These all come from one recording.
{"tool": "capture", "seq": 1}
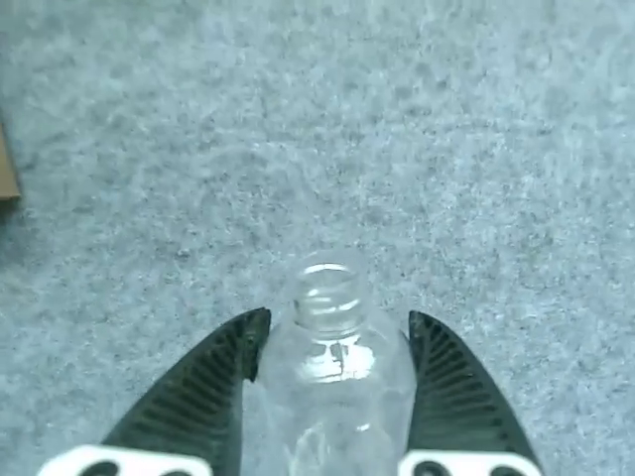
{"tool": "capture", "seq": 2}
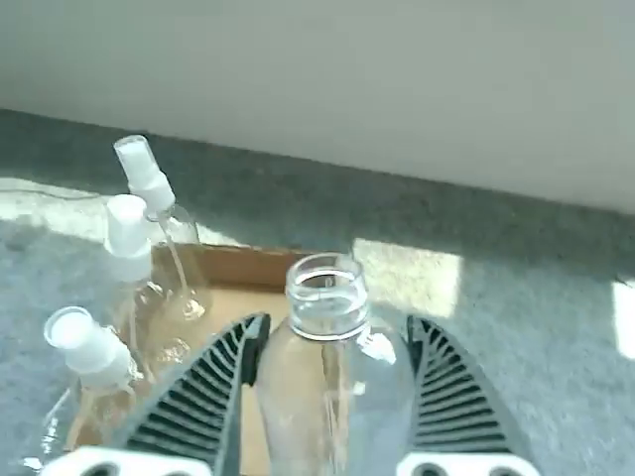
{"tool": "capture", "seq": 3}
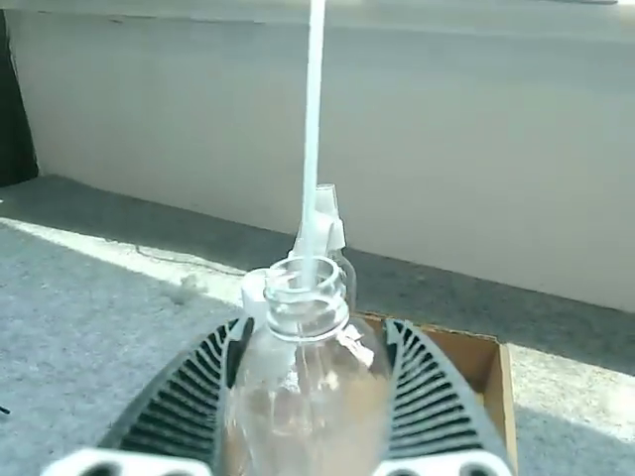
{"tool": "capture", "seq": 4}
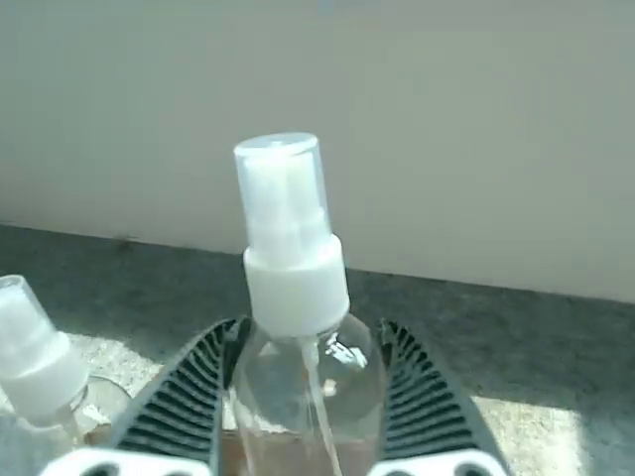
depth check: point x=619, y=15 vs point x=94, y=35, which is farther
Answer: Point x=94, y=35.
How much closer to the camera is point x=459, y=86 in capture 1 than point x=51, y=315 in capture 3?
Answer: 198 mm.
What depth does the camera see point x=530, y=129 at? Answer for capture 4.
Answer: Roughly 272 mm.
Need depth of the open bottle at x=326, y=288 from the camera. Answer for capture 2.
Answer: Roughly 112 mm.
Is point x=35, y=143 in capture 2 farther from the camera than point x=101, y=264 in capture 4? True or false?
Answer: True.
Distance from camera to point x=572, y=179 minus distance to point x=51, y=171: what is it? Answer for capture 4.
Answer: Roughly -79 mm.
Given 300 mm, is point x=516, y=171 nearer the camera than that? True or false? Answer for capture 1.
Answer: True.
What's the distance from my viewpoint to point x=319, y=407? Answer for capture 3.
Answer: Roughly 107 mm.
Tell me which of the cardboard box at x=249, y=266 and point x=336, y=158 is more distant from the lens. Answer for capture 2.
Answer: Point x=336, y=158.
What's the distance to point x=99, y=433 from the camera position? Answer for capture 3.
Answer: Roughly 279 mm.
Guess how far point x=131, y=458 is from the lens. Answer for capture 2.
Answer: Roughly 71 mm.
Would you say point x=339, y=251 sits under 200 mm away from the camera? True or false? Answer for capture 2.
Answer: False.
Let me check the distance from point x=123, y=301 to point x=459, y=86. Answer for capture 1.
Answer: Roughly 163 mm.
